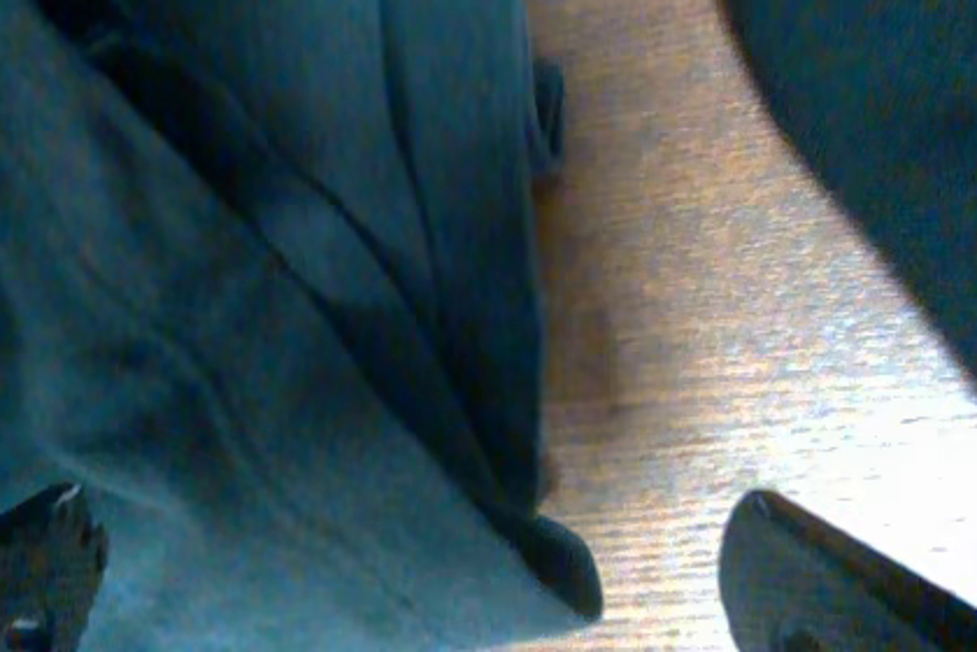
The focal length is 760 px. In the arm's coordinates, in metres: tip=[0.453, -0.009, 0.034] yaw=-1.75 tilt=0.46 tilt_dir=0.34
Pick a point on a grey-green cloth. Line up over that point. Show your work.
Grey-green cloth: at (119, 115)
Going straight down, the gripper lands at: (446, 465)
Gap right in the picture ≈ -0.060 m
Gap up in the picture ≈ 0.057 m
Picture right, in the arm's axes = (cos(yaw), sin(yaw)) = (cos(-1.75), sin(-1.75)) = (-0.178, -0.984)
Picture up, in the arm's axes = (-sin(yaw), cos(yaw)) = (0.984, -0.178)
Move = gap right × picture right + gap up × picture up = -0.060 × (-0.178, -0.984) + 0.057 × (0.984, -0.178) = (0.067, 0.049) m
New position = tip + move = (0.453, -0.009) + (0.067, 0.049) = (0.520, 0.040) m
Distance to move = √(0.067² + 0.049²) = 0.083 m
Lined up before moving (within 0.02 m)? 0.083 ≥ 0.02, so no
